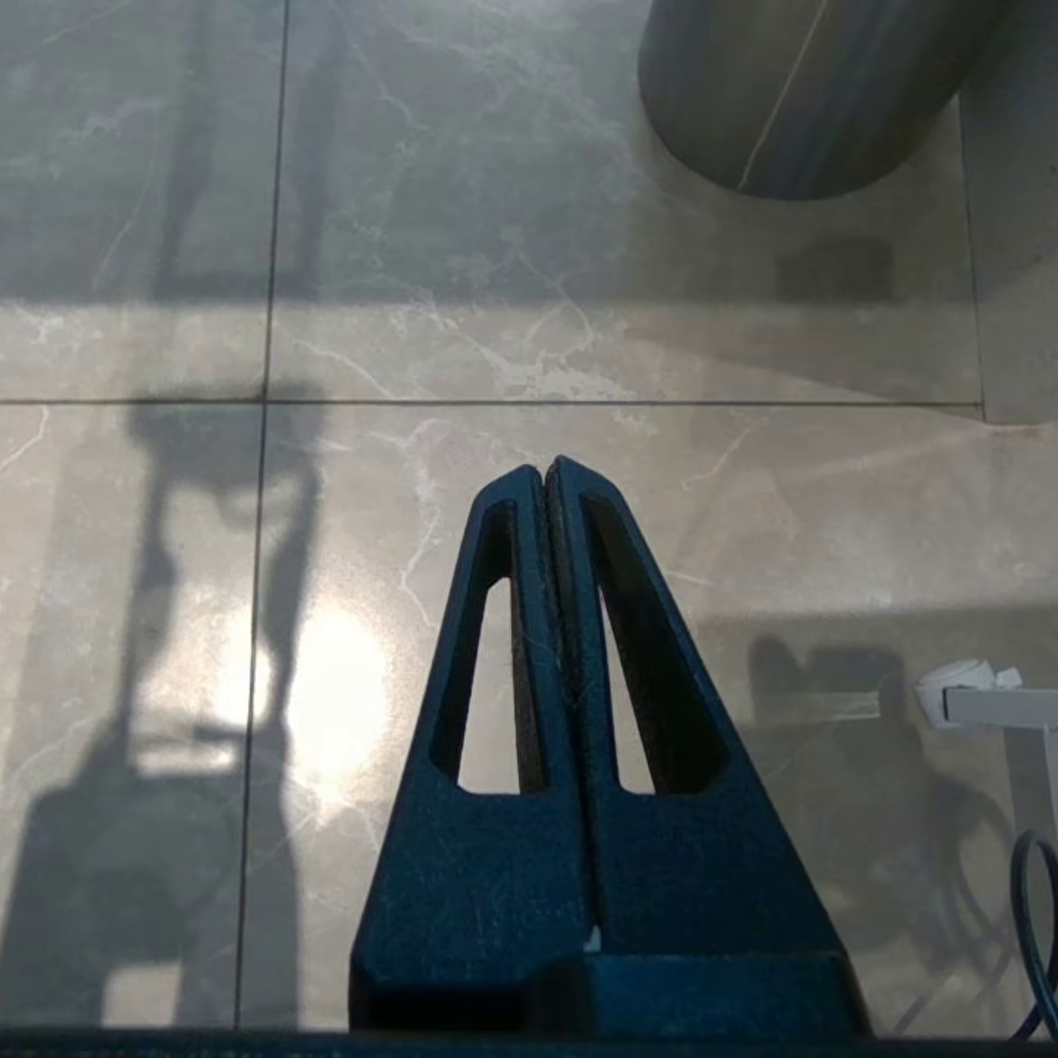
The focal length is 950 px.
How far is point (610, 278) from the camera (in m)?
0.664
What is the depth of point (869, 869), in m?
0.595
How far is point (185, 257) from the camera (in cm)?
68.1
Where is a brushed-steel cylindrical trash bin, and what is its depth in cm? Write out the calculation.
Location: (795, 85)
Endpoints: (644, 99), (947, 99)
Span in the image = 947 - 644 = 303 px
Actual span ≈ 19.5 cm
Distance from the camera = focal length · actual span / span in the image = 950 · 19.5 / 303 = 61.1 cm
